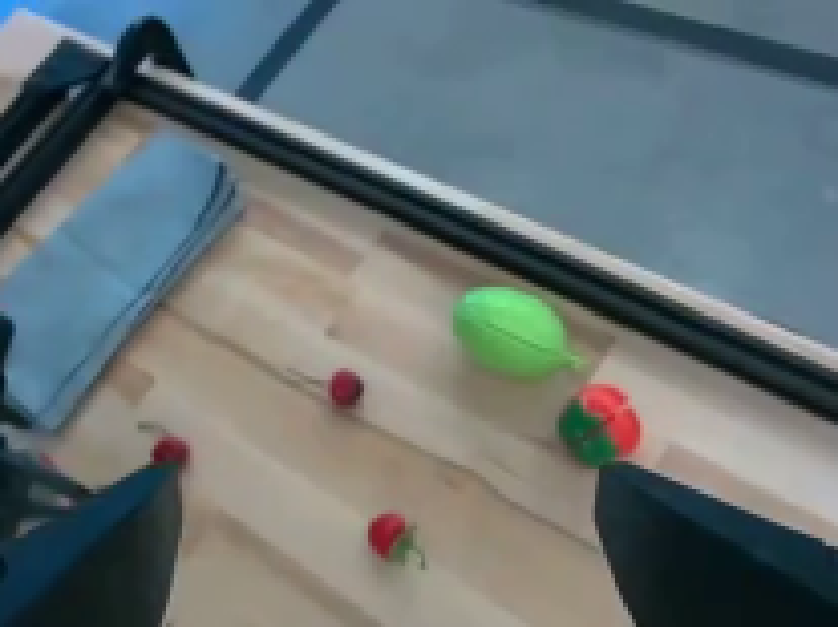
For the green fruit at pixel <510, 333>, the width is 0.048 m.
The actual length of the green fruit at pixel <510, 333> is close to 0.079 m.
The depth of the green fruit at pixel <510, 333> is 0.394 m.
